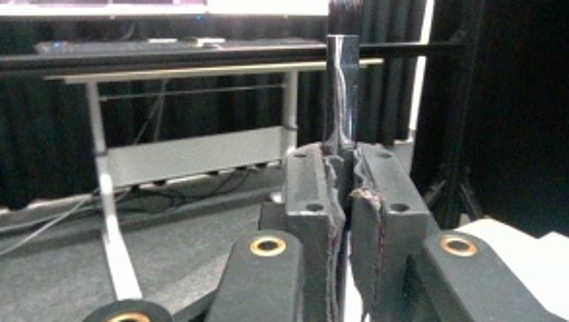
Seen from the camera, which is farther off, the slim dark brush at column 340, row 80 or the spot at pixel column 480, row 105?
Answer:
the spot at pixel column 480, row 105
How far from the camera would you say the spot at pixel column 270, row 86 is? A rough figure will do.
Answer:
202 centimeters
Please tell me the depth of the spot at pixel column 437, row 241 as seen from the camera. A rough figure will do.
Answer:
7 centimeters
Verify: the spot at pixel column 232, row 117 has smaller depth from the camera than the spot at pixel column 84, row 24.
Answer:
no
The spot at pixel column 191, row 130 — depth? A rough figure will do.
Answer:
193 centimeters
How far off is the spot at pixel column 158, row 185 from whoever took this picture? A rough figure will do.
Answer:
209 centimeters
What's the distance between the spot at pixel column 232, row 117 and the slim dark brush at column 340, row 80? A rough figure will do.
Answer:
192 centimeters
